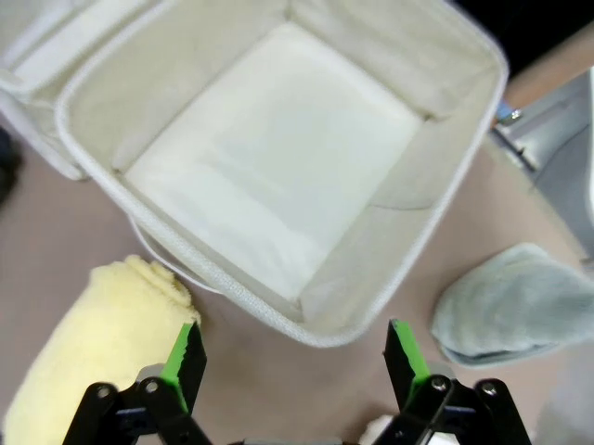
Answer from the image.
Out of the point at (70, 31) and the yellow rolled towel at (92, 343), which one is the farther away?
the point at (70, 31)
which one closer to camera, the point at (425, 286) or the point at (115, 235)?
the point at (115, 235)
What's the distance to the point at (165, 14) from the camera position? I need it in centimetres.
about 17.6 centimeters
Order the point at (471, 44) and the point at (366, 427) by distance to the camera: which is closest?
the point at (471, 44)
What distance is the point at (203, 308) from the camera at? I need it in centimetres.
about 27.1 centimeters
